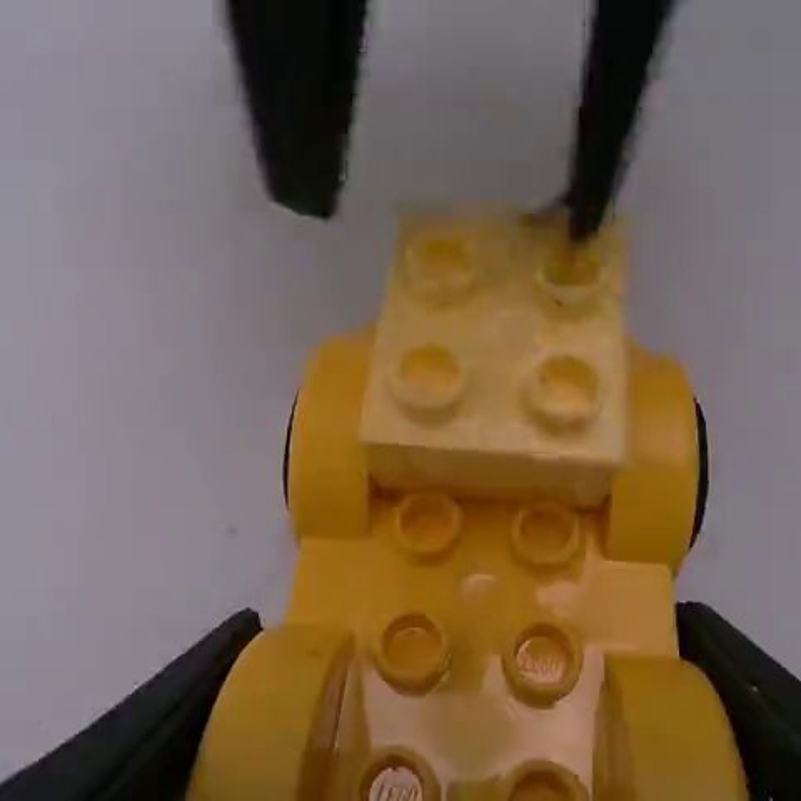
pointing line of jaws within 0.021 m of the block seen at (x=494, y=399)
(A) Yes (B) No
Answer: (B) No
